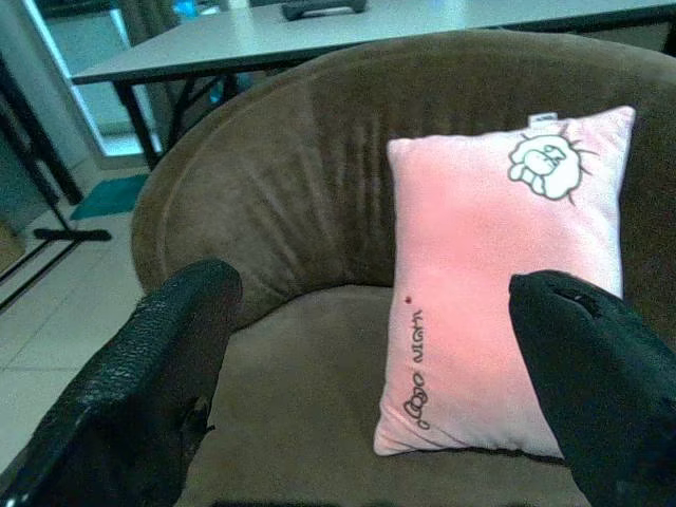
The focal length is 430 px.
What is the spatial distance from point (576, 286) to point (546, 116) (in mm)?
518

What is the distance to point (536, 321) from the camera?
0.09m

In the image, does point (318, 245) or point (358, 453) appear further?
point (318, 245)

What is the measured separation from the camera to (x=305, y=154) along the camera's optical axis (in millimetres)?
658

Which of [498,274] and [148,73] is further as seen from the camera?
[148,73]

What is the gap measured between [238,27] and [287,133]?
0.53m

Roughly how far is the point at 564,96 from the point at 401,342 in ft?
1.20

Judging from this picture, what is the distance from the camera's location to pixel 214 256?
633 mm

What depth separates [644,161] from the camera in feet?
1.56

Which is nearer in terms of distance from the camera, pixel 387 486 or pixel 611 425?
pixel 611 425

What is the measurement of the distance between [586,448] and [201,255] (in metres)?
0.60

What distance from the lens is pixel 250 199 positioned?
0.65 meters

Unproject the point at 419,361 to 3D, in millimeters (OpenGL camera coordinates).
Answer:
(81, -116, -468)

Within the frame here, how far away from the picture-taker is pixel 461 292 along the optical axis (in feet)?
1.53

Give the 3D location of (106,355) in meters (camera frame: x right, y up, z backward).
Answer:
(-0.036, -0.015, -0.065)

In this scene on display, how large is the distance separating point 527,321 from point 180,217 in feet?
1.92

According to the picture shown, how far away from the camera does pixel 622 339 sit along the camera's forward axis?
70mm

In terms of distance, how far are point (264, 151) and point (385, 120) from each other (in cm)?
18.3

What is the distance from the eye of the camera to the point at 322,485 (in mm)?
464

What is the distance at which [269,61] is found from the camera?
75.3 cm

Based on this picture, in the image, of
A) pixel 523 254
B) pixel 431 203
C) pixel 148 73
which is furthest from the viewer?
pixel 148 73

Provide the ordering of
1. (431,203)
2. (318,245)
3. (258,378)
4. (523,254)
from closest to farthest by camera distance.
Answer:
1. (523,254)
2. (431,203)
3. (258,378)
4. (318,245)

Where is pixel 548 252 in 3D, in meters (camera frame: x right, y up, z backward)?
(0.208, 0.001, -0.443)
